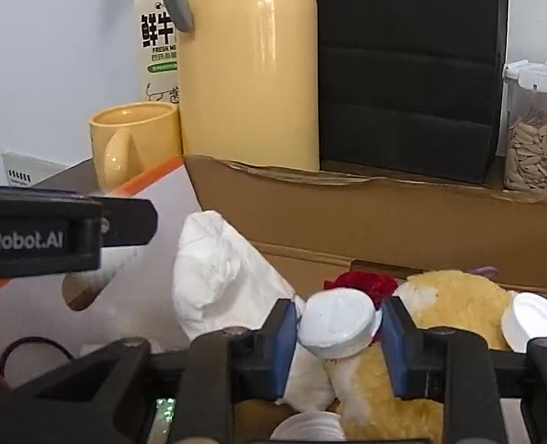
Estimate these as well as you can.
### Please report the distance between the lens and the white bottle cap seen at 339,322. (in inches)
5.7in.

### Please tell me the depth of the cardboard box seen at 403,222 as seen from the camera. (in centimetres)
30.3cm.

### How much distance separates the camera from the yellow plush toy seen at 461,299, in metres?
0.173m.

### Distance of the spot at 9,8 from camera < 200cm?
Yes.

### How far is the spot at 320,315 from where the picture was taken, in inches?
5.8in.

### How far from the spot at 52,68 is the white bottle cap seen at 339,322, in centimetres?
101.3cm.

